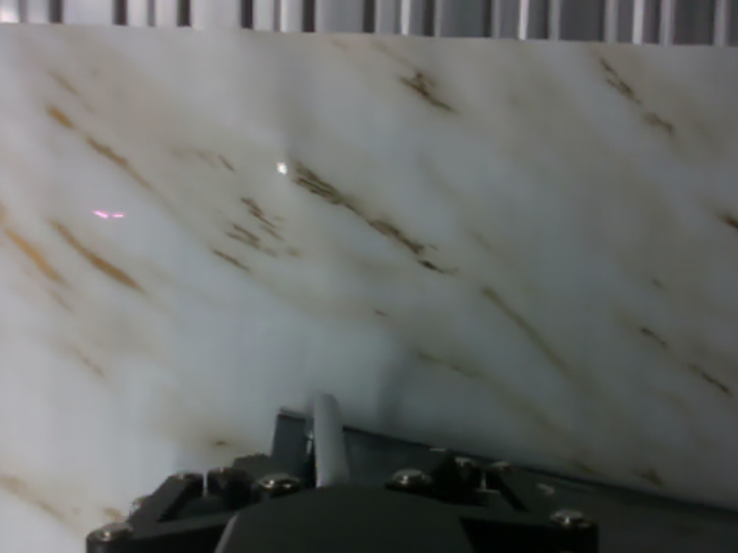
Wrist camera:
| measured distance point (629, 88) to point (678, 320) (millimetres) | 166 |
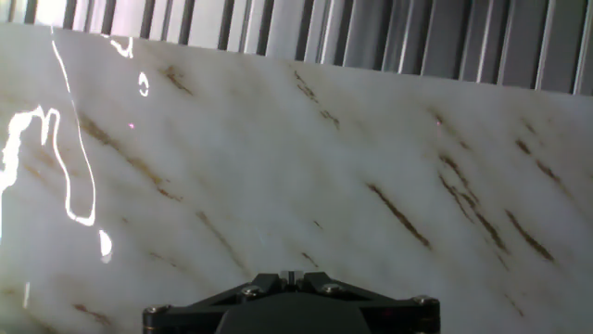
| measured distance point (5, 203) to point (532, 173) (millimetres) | 540 |
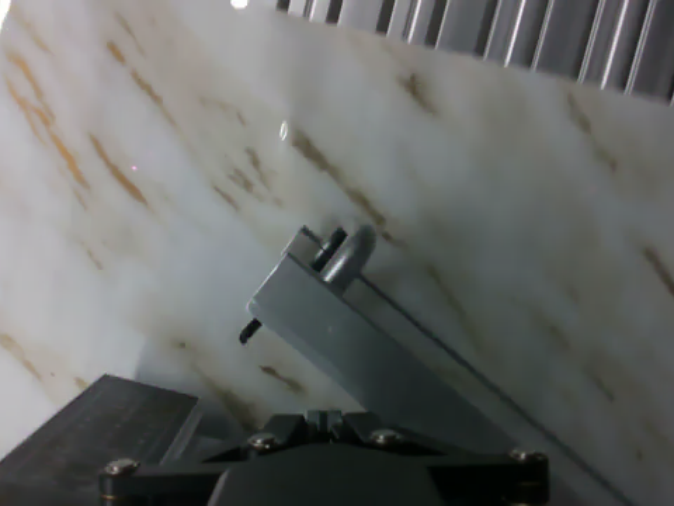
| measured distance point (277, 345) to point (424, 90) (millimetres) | 238 |
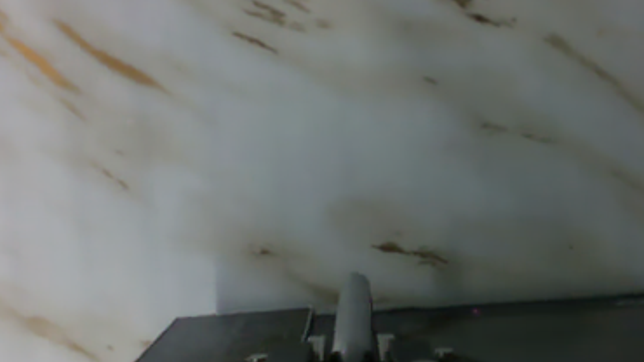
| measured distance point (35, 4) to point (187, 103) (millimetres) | 106 |
